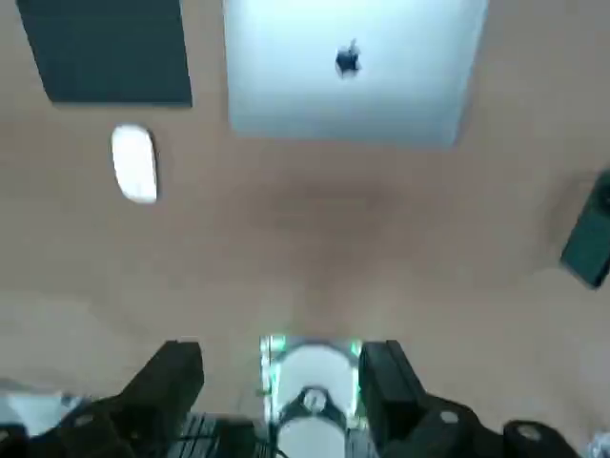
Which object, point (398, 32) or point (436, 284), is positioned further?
point (436, 284)

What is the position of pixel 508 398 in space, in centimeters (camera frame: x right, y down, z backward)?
(41.4, 34.1, -75.4)

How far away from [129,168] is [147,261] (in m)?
0.18

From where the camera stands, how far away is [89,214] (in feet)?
2.00

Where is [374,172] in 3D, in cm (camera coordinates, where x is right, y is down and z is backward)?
(9.5, -8.7, -53.0)

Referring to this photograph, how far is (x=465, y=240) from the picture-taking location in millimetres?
576

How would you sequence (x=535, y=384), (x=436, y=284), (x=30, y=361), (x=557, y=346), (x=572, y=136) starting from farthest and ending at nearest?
1. (x=30, y=361)
2. (x=535, y=384)
3. (x=557, y=346)
4. (x=436, y=284)
5. (x=572, y=136)

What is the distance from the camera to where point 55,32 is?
0.47 metres

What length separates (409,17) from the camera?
1.382 feet

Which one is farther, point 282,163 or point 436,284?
point 436,284

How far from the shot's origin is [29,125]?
53.8 cm

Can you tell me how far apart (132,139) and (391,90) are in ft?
1.19

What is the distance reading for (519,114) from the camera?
0.47m

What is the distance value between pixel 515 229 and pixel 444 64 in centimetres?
27.4

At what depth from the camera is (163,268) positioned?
0.66 meters

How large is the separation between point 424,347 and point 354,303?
172 mm

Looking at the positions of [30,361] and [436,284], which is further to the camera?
[30,361]

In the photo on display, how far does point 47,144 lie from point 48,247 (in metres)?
0.20

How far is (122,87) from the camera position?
49.7 centimetres

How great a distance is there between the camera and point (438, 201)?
54.5 cm

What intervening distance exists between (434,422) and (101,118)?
58.1cm

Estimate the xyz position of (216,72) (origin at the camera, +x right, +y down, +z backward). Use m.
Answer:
(-0.119, -0.210, -0.478)

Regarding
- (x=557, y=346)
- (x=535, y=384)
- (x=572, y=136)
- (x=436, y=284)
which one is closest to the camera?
(x=572, y=136)
